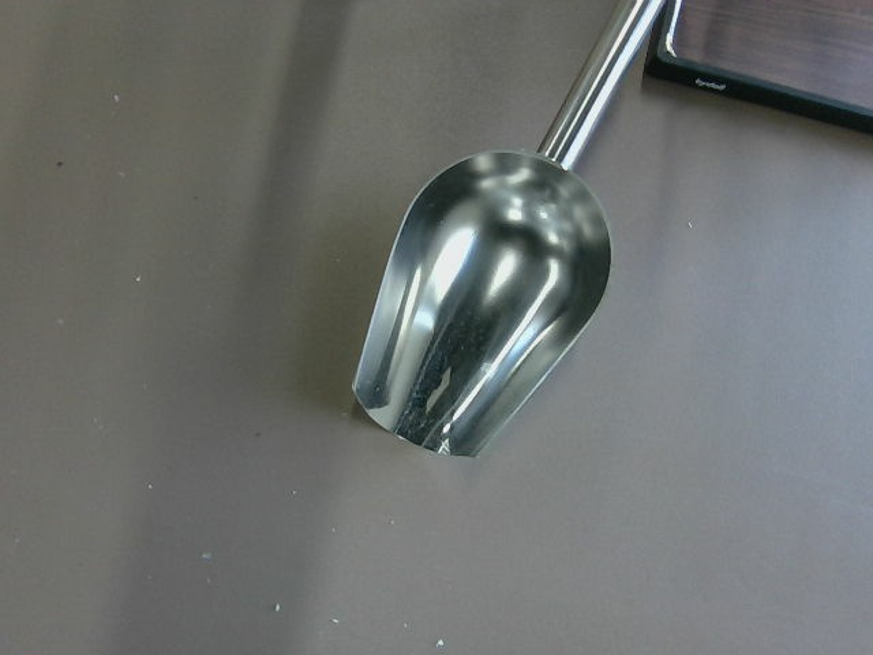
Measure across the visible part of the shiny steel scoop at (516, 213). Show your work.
Real size: about 8.5 cm
Edge pixels: (431, 181), (609, 250)
Size in pixels = sqrt((609 - 431)^2 + (250 - 181)^2) = 191 px
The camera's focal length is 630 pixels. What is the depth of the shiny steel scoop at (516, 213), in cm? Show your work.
Depth = focal length * real size / size in pixels = 630 * 8.5 / 191 = 28.0 cm
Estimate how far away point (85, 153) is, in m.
0.31
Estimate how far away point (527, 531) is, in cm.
31.5
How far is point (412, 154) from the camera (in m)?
0.32
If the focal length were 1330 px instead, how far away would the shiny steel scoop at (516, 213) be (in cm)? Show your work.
Depth = focal length * real size / size in pixels = 1330 * 8.5 / 191 = 59.2 cm
